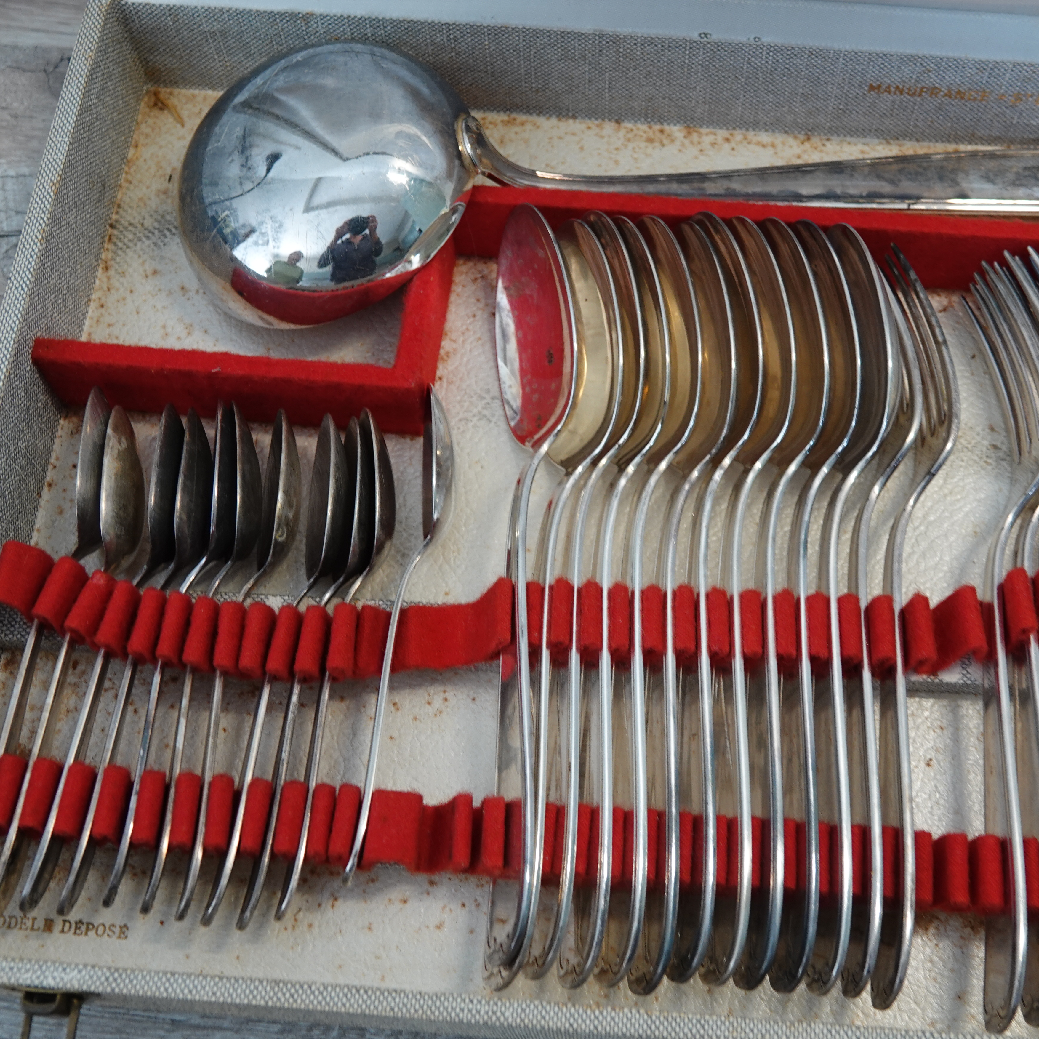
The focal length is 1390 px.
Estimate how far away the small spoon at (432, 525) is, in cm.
37.6
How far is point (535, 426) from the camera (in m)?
0.367
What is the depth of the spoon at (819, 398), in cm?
37.3
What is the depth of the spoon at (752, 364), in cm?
37.3
